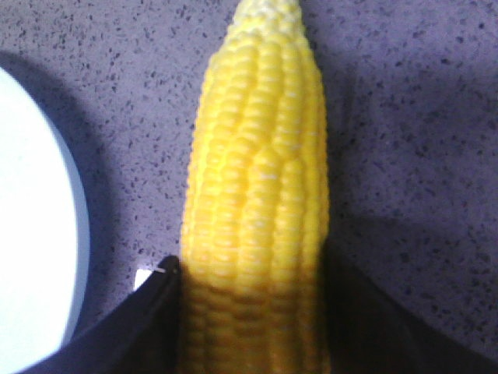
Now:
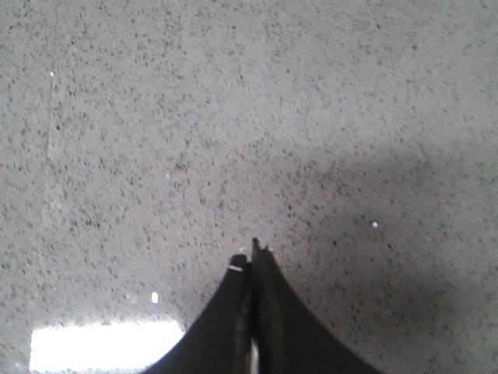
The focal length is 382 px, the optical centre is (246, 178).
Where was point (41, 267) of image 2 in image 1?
out of view
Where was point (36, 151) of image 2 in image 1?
out of view
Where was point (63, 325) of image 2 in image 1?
out of view
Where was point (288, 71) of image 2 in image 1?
out of view
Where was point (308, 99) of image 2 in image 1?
out of view
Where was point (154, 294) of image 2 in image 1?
out of view
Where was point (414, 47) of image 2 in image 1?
out of view
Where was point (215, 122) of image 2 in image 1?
out of view
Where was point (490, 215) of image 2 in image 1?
out of view
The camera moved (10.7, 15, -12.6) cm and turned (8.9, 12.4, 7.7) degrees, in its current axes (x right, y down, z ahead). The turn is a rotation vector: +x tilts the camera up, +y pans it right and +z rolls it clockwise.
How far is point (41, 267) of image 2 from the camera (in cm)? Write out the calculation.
In image 1: out of view, so can't triangulate
Depth by eye ~ 22.4 cm
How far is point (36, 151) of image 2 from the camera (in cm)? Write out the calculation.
In image 1: out of view, so can't triangulate
Depth by eye ~ 24.2 cm
